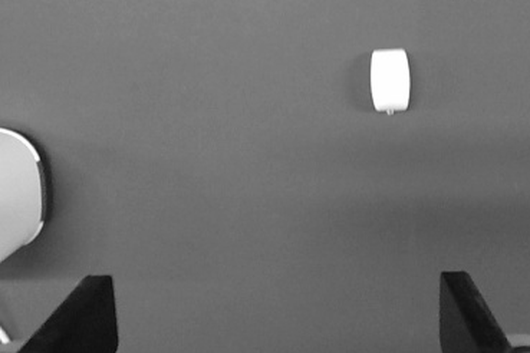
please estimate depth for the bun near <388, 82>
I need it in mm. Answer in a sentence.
That's 556 mm.
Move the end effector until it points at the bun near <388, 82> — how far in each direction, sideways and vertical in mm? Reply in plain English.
Needs 83 mm to the right and 44 mm up to point at the bun near <388, 82>.
